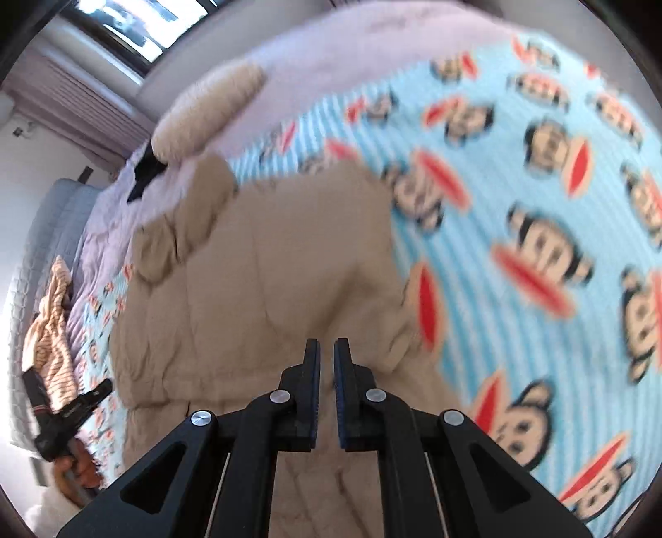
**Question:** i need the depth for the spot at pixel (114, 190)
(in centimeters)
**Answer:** 95

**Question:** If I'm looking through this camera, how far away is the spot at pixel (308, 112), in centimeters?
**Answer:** 33

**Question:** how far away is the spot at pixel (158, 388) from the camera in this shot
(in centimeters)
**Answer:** 26

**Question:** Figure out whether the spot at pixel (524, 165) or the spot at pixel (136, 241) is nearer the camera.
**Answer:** spot at pixel (524, 165)

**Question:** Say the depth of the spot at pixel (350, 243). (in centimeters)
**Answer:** 17

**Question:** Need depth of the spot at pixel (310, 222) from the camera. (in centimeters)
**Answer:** 19

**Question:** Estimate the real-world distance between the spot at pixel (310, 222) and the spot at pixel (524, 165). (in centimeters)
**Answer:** 20

